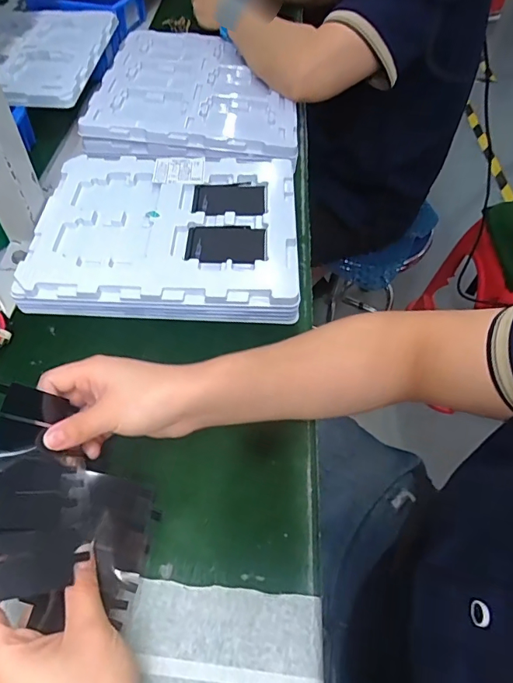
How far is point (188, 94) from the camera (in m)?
0.64
